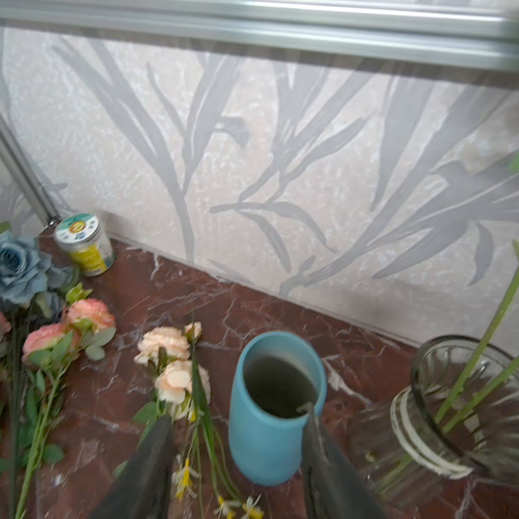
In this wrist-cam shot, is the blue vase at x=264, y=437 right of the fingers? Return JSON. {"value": true}
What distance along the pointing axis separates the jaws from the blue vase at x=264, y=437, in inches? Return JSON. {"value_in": 3.4}
